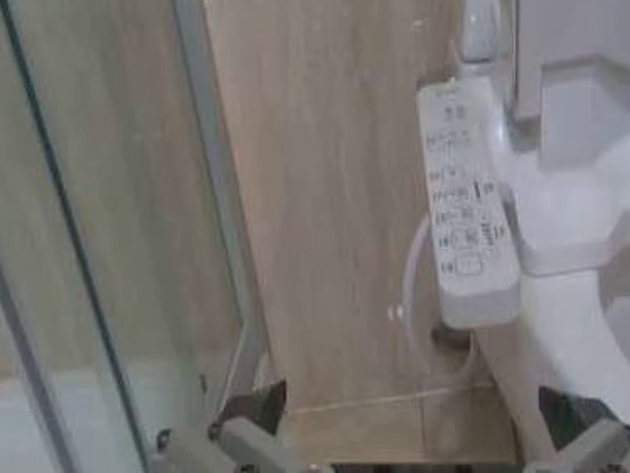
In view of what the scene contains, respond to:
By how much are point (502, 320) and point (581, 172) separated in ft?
0.712

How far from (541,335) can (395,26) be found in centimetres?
52.0

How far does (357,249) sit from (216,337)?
259 mm

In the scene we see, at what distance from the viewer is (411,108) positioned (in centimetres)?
85.7

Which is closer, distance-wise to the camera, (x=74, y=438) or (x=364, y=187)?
(x=74, y=438)

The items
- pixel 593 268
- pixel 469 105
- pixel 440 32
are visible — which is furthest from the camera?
pixel 440 32

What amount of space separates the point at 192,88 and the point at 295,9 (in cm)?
18.3

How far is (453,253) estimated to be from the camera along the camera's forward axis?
36.0 cm

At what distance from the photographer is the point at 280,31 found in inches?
32.40

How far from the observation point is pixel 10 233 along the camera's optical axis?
0.526 meters

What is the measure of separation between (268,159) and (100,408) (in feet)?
1.327

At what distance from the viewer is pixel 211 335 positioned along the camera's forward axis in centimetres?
91.6

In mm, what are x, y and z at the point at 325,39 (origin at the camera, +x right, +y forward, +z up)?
(18, 817, 221)

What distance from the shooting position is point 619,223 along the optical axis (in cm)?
47.9

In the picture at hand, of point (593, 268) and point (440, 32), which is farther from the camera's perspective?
point (440, 32)

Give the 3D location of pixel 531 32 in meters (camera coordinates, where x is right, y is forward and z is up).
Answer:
(0.199, 0.478, 0.142)

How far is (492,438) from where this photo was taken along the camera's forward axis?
977 mm

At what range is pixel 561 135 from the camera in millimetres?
498

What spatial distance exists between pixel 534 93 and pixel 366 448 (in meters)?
0.660

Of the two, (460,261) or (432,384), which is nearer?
(460,261)

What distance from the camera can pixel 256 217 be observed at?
0.912 meters

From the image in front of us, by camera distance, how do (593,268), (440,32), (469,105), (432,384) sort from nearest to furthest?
(593,268) → (469,105) → (440,32) → (432,384)

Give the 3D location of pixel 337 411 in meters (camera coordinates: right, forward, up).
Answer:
(0.046, 1.059, -0.253)
